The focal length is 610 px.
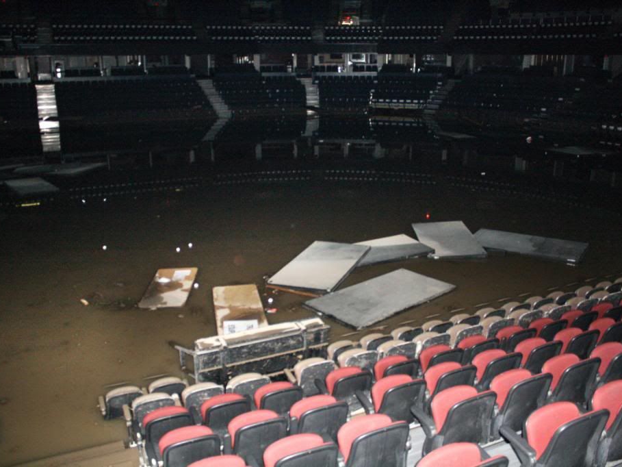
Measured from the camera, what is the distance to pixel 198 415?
192 inches

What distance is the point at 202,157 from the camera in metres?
20.1

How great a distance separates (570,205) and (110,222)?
1047 cm

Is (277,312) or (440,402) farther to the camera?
(277,312)

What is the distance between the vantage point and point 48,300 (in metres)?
9.16

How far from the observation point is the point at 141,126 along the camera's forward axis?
2737cm

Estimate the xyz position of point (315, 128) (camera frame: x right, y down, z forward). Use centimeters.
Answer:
(18, -458, 2669)

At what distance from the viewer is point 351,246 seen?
1127cm

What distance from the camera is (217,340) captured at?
6885 millimetres

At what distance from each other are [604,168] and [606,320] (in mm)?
13331

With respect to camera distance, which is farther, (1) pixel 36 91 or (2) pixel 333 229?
(1) pixel 36 91

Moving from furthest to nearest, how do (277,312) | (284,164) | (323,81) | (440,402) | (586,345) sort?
(323,81), (284,164), (277,312), (586,345), (440,402)

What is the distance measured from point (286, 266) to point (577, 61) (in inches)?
985

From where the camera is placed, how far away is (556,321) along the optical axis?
6488 millimetres

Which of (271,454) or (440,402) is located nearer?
(271,454)

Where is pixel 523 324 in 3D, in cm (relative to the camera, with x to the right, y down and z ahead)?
(255, 109, 733)

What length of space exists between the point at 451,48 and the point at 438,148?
1190 cm

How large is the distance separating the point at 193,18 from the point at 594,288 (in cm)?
2866

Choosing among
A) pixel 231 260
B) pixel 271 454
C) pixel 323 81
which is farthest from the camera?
pixel 323 81

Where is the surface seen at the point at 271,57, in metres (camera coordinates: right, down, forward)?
(-2.29, -10.14, 35.32)

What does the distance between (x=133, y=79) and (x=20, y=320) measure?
24548 millimetres

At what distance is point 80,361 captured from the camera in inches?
293

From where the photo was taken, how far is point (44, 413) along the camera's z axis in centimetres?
638
